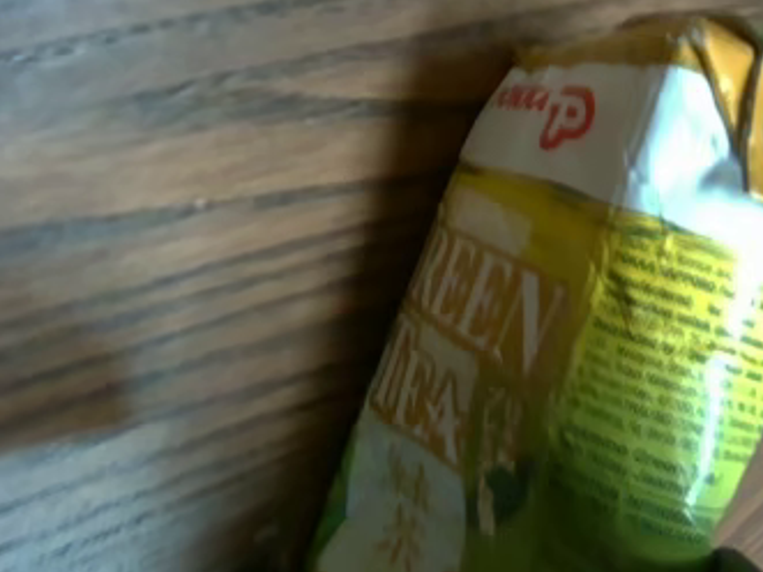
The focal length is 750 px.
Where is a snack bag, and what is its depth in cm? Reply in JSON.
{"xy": [676, 153], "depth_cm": 8.4}
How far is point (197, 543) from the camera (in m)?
0.120
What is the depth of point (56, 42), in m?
0.083
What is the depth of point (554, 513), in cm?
8.8
